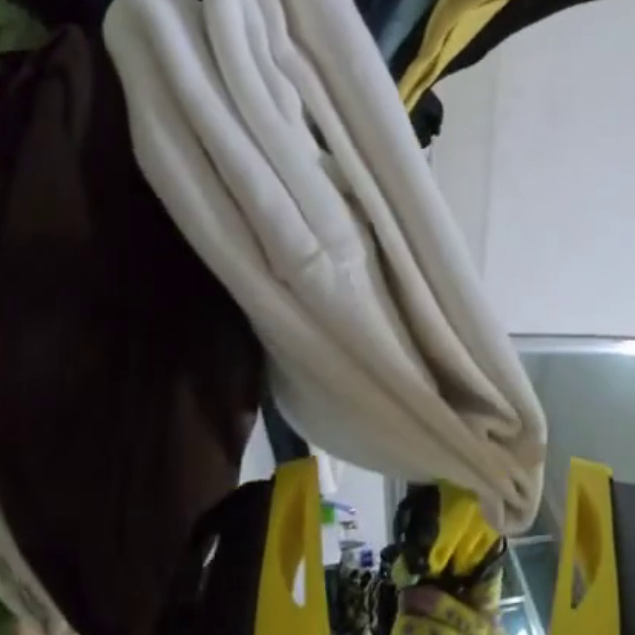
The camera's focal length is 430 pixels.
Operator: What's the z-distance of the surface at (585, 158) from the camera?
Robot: I'd say 101.2 centimetres.
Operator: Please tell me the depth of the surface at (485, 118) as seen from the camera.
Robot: It's 101.0 centimetres away.
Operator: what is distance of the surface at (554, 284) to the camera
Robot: Close to 115.6 centimetres.
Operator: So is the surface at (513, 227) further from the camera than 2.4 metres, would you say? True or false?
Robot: false
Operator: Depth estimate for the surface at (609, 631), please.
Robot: Depth: 4.8 centimetres.
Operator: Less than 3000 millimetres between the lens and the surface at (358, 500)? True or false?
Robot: true
